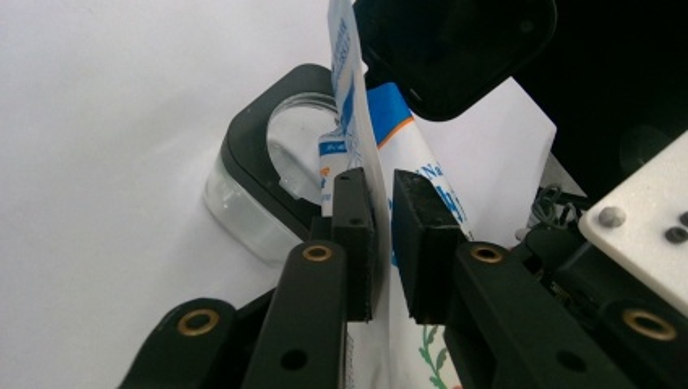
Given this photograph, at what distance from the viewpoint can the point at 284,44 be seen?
27.2cm

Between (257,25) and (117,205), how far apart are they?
166mm

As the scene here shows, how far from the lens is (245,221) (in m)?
0.19

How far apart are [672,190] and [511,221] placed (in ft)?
0.81

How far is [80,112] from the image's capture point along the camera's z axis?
190mm

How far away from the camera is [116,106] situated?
7.87 inches

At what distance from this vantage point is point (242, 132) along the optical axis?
0.470 feet

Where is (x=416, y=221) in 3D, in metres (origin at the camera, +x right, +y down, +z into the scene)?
(0.017, 0.006, 0.081)

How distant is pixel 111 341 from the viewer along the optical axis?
0.542 ft

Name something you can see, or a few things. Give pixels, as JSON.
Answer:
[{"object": "clear jar", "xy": [268, 187]}]

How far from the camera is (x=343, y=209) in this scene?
0.09 metres

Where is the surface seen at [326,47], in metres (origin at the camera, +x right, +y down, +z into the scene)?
(-0.014, -0.122, 0.292)

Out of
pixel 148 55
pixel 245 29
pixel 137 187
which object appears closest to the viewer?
pixel 137 187

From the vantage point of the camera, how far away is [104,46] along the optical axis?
0.682 feet

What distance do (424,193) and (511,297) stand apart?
3.8cm

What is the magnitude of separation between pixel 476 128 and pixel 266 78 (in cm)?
21.1

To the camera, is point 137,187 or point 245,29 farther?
point 245,29

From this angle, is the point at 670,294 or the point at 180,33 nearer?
the point at 670,294
